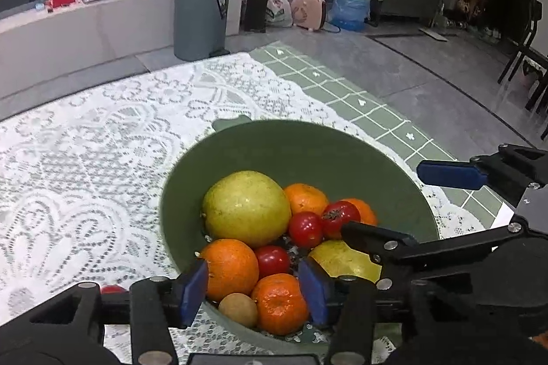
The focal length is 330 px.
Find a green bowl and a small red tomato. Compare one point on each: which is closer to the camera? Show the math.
Green bowl: at (330, 160), depth ≈ 29.1 cm
Small red tomato: at (339, 213), depth ≈ 22.9 cm
Comparison: 22.9 < 29.1
Closer: small red tomato
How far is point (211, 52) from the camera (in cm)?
144.1
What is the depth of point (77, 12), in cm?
112.0
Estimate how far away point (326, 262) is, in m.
0.221
